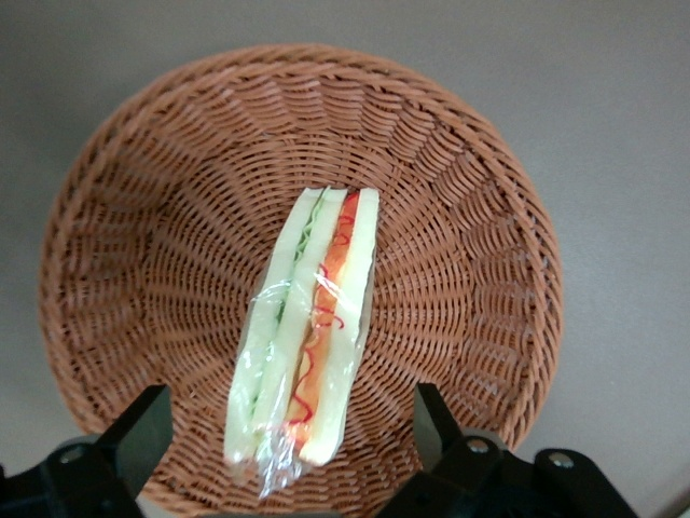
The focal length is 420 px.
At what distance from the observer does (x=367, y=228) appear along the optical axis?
22.2cm

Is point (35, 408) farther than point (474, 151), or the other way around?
point (35, 408)

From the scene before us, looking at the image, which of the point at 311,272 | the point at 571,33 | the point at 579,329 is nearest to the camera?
the point at 311,272

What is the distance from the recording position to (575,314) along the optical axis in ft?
0.930

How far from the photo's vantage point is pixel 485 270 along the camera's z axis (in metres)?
0.256

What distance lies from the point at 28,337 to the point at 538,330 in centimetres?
33.4

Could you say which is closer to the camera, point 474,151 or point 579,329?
point 474,151

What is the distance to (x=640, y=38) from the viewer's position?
0.840 feet

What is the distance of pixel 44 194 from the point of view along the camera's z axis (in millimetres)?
276

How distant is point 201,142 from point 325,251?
10.3cm

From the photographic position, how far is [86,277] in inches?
9.70

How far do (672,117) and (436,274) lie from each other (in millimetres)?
179

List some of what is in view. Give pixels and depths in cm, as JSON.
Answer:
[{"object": "sandwich", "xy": [307, 336], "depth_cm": 18.4}]

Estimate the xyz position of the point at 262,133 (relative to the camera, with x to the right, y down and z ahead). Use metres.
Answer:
(-0.051, -0.079, 0.250)

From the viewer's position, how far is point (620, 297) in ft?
0.923

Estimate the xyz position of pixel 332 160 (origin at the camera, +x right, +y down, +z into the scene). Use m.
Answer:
(-0.009, -0.063, 0.253)

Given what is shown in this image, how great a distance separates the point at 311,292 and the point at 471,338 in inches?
5.11

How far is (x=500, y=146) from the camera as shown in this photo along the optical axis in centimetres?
21.2
